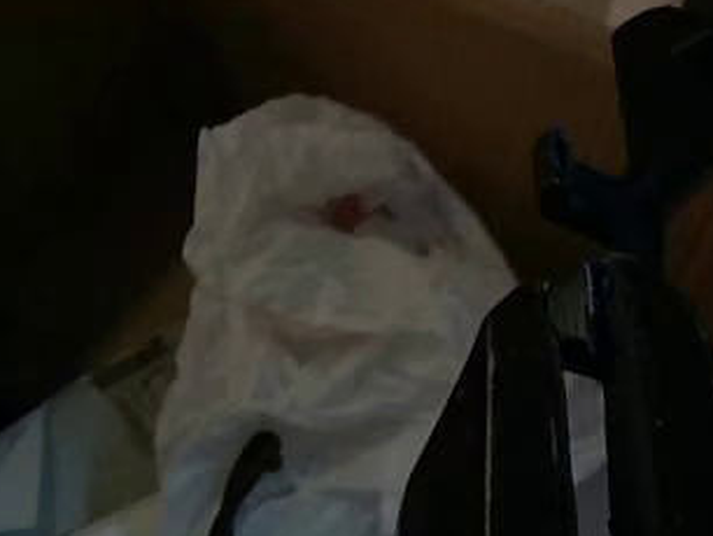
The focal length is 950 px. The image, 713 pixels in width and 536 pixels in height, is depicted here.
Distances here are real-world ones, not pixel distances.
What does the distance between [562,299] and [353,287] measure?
9.74 inches

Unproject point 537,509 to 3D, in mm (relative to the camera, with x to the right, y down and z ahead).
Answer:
(14, 18, 72)

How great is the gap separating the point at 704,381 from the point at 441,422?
24 mm

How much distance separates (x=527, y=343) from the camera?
90 millimetres

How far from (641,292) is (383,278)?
0.852 feet

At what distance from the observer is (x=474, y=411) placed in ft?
0.275

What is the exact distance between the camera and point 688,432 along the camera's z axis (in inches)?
2.96

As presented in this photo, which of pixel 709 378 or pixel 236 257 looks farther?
pixel 236 257

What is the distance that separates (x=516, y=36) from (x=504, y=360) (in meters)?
0.327

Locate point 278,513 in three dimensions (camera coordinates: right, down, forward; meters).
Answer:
(-0.027, 0.091, 0.374)

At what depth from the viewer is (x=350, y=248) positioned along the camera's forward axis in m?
0.373

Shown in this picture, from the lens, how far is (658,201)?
0.114 metres

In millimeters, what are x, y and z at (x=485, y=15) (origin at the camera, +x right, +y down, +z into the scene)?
(55, -108, 395)

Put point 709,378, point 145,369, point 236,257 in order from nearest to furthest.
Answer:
point 709,378 → point 236,257 → point 145,369

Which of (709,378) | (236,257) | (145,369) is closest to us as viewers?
(709,378)

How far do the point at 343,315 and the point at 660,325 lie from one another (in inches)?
10.37

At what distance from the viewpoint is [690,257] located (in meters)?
0.410

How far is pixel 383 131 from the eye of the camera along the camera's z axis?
0.424m

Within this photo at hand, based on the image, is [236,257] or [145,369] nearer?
[236,257]

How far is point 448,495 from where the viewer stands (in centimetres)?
7.7

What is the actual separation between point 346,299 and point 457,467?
0.272m

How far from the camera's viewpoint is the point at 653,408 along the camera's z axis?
0.077 m

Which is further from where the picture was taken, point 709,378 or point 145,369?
point 145,369
